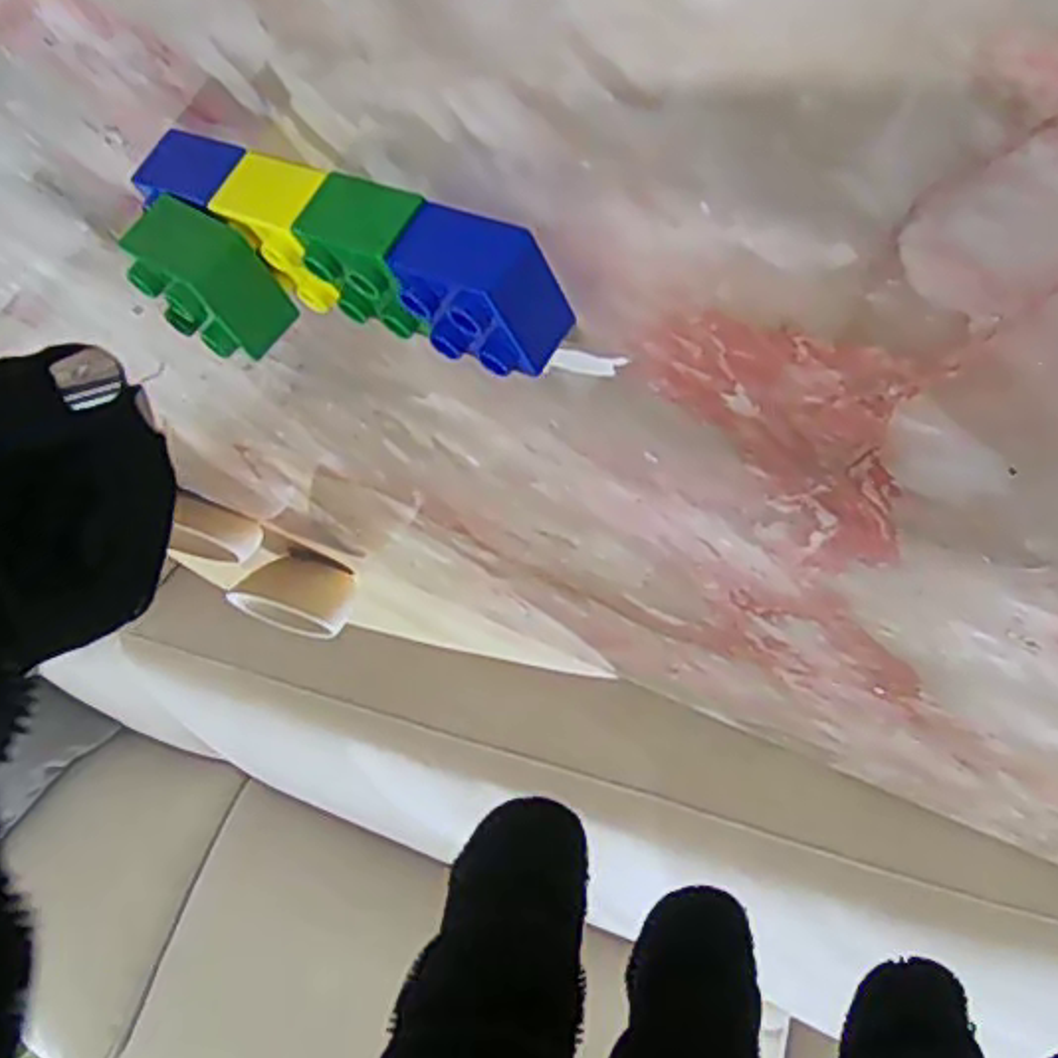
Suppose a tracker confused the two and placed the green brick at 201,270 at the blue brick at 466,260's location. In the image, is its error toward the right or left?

right

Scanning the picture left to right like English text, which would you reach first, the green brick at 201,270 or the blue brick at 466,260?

the green brick

